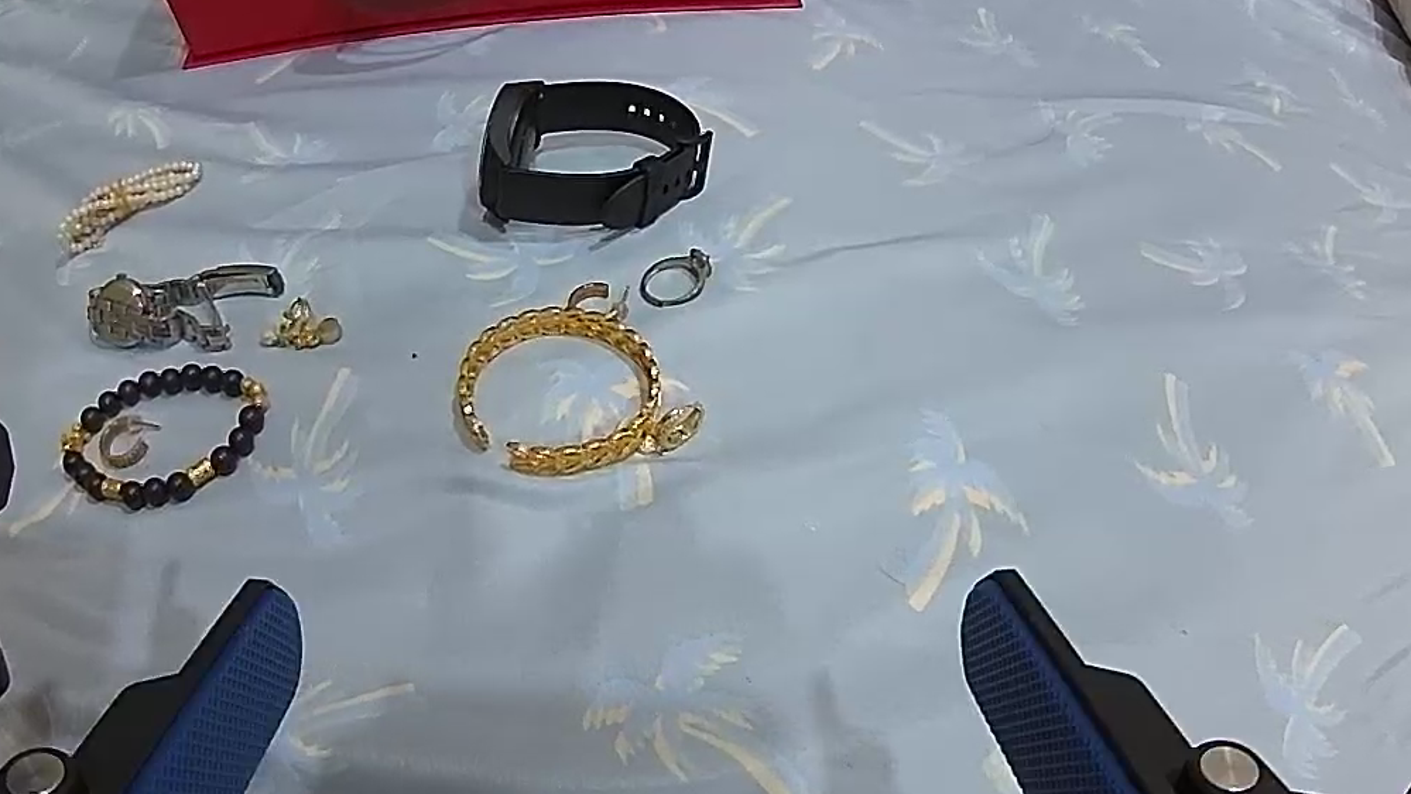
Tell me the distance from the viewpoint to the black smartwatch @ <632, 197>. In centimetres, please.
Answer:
29cm
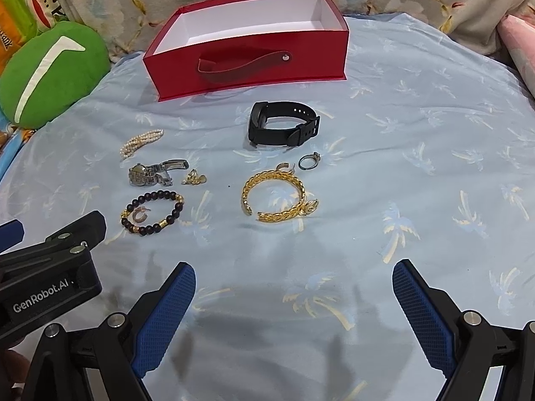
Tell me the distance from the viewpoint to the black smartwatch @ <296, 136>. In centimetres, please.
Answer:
28cm
